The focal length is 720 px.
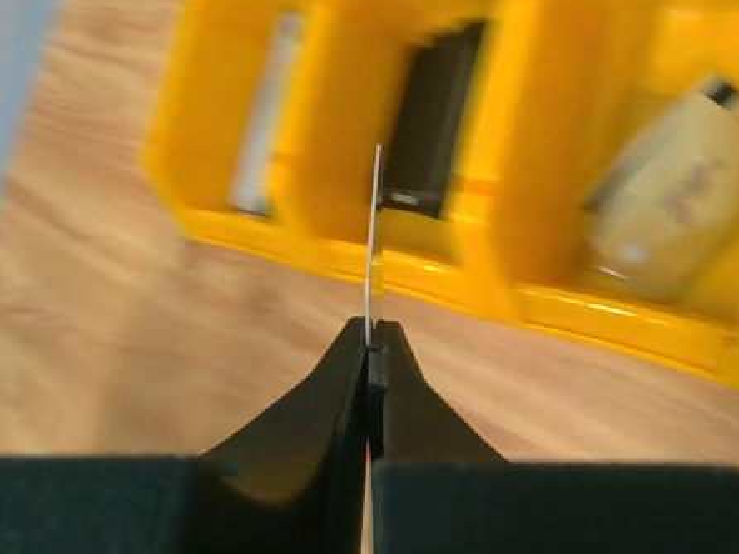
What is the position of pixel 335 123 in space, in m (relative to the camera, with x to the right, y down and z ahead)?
(-0.018, -0.084, 0.390)

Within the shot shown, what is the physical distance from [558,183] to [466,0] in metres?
0.122

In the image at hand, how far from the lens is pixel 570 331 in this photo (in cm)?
31.3

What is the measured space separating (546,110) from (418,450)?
260 mm

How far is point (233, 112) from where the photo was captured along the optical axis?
48.2cm

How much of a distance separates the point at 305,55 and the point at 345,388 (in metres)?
0.300

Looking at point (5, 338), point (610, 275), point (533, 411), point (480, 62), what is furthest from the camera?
point (5, 338)

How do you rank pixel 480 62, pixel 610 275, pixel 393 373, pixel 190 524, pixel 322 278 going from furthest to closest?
pixel 322 278
pixel 480 62
pixel 610 275
pixel 393 373
pixel 190 524

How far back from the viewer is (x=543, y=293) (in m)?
0.311

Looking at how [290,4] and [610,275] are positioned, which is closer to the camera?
[610,275]

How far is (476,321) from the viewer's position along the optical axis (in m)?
0.382

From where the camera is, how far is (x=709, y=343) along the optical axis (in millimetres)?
271

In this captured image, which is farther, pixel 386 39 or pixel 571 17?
pixel 386 39

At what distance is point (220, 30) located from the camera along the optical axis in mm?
460

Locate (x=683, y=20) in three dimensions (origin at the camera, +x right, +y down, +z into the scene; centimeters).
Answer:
(15.0, -12.3, 32.9)

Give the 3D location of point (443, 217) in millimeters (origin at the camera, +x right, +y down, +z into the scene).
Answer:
(41, -33, 387)

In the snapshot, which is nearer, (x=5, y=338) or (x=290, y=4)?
(x=290, y=4)

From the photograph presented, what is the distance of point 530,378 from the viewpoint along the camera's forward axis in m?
0.360

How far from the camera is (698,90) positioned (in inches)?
12.49

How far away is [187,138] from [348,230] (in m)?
0.131

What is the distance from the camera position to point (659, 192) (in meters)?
0.322

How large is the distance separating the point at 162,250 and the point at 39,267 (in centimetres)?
17.6

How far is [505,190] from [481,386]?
0.120 metres
